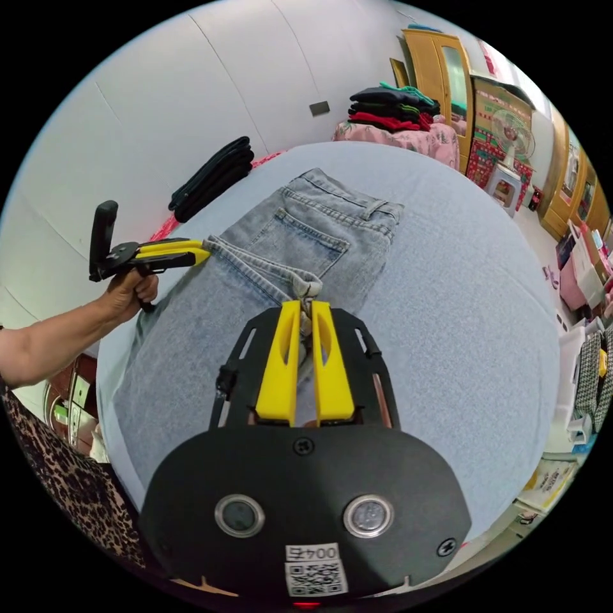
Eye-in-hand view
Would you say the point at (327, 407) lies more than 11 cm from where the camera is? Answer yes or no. No.
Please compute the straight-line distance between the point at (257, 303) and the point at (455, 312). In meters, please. Best guess: 0.252 m.
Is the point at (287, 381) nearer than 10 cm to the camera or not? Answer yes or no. Yes.
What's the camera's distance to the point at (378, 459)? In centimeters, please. Its depth is about 4.0 cm.
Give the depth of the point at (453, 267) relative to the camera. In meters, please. The depth is 0.183 m.
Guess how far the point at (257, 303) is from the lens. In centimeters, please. Roughly 23.4 cm.
